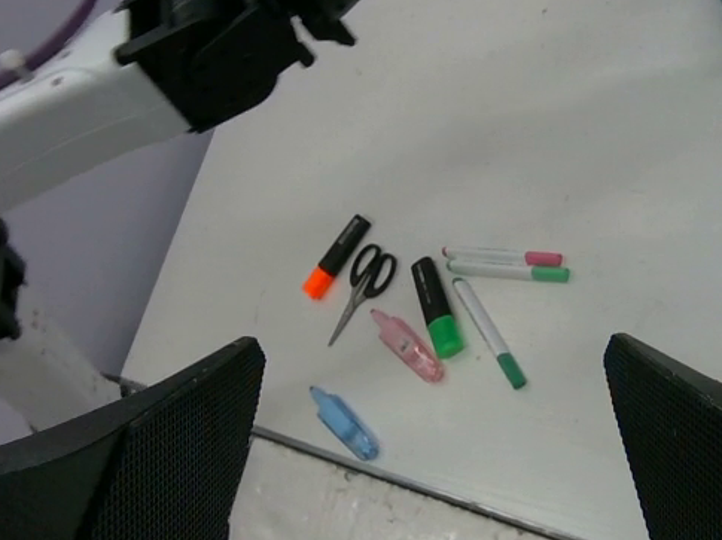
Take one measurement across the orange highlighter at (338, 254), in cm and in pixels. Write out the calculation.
Actual span ≈ 10.6 cm
Edge pixels: (309, 297), (365, 218)
Span in pixels = √((365 - 309)² + (297 - 218)²) = 97 px
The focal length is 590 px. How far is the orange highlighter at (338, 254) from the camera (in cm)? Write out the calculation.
Distance = focal length × actual span / span in pixels = 590 × 10.6 / 97 = 64.5 cm
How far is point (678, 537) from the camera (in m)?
0.104
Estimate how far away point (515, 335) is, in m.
0.499
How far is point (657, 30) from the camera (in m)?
0.528
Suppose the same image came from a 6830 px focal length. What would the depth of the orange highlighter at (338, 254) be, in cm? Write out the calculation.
Distance = focal length × actual span / span in pixels = 6830 × 10.6 / 97 = 746.4 cm
